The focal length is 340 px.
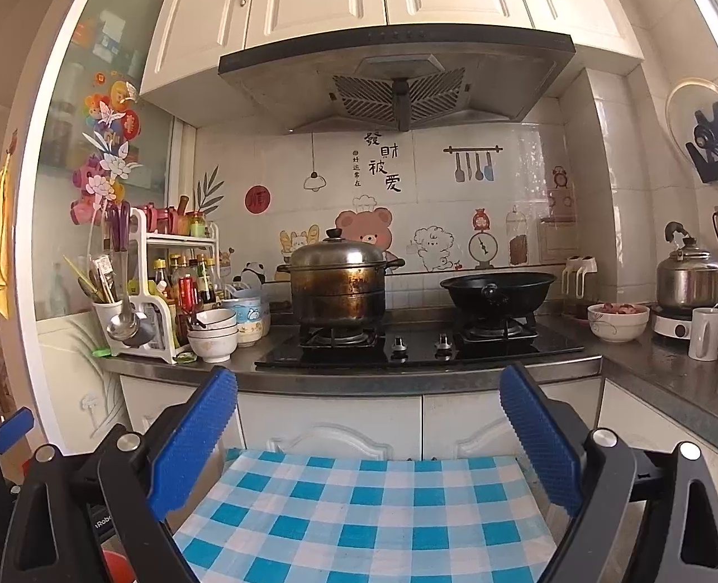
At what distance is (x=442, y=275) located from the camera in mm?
1148

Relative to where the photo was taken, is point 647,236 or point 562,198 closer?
point 647,236

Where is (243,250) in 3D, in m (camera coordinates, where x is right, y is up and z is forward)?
(-0.436, 0.151, 1.241)

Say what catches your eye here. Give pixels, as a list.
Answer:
- kettle [688, 272]
- red bin [118, 569]

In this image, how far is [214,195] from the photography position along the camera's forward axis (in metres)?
1.24

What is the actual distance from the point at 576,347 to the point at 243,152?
1271 millimetres

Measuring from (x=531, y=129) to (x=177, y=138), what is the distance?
4.484ft

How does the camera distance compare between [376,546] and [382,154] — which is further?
[382,154]

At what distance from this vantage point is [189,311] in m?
0.88

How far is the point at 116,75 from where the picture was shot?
0.75 metres

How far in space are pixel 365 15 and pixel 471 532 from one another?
3.880 ft

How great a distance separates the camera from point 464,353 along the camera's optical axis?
2.351 ft

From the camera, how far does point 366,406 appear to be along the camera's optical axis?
68.0cm

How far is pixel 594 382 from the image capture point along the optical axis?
0.60m

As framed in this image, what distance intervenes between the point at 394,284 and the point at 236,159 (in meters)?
0.78

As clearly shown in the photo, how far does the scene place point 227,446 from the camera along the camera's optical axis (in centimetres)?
74.1

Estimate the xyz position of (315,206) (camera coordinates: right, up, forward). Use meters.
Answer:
(-0.153, 0.298, 1.186)

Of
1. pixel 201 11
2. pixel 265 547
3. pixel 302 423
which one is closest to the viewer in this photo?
pixel 265 547
